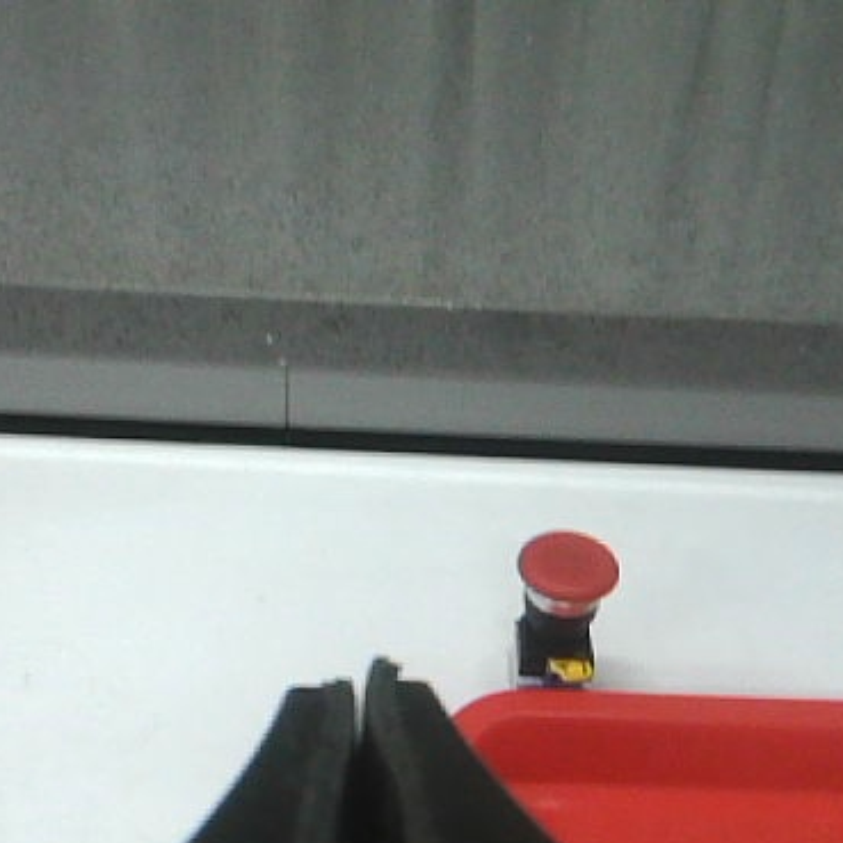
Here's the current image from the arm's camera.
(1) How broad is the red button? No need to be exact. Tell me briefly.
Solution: For the red button, the width is 4 cm.
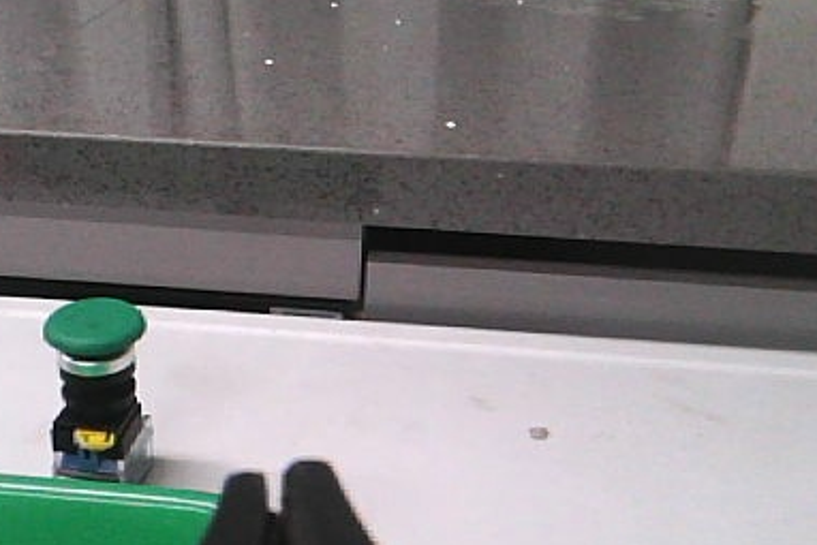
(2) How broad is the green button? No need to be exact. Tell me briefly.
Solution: For the green button, the width is 4 cm.
